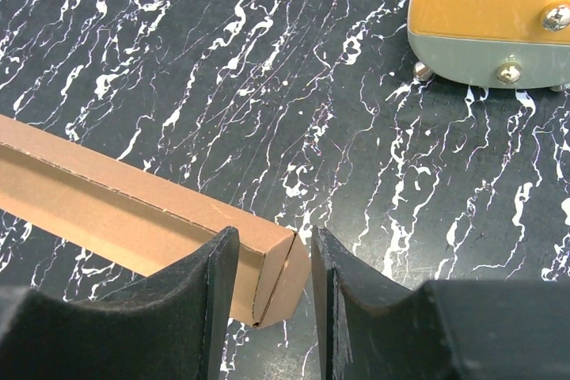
Input: If you push the metal knob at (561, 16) sideways from its left side, as seen from the camera, does it move toward the gripper or away from the gripper?
Output: away from the gripper
Input: Which side edge, right or left, could the metal knob reach only after the longer sideways trip?
Output: left
